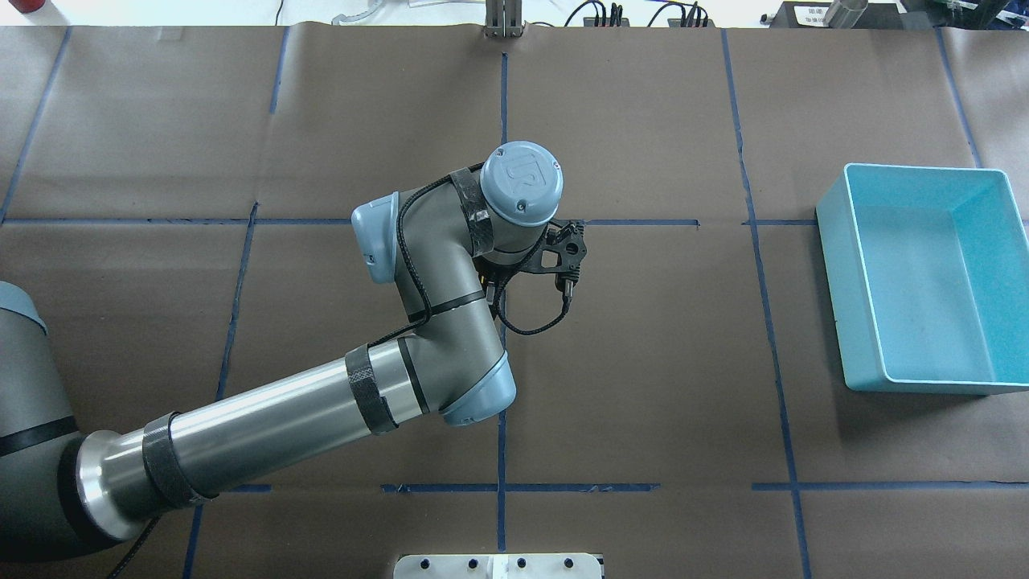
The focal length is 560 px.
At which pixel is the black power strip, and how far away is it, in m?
(588, 14), 1.184 m
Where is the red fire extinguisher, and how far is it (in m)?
(22, 6), 1.179 m
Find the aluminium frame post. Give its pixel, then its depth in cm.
(503, 18), 99.2 cm
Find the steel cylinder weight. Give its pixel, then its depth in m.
(841, 14), 1.076 m
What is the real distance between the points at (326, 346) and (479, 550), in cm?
35.5
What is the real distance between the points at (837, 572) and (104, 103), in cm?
134.9
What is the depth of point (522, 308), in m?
0.85
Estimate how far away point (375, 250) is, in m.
0.49
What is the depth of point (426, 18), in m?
1.19
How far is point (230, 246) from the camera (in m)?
0.88
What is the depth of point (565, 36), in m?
1.03
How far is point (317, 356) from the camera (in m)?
0.82
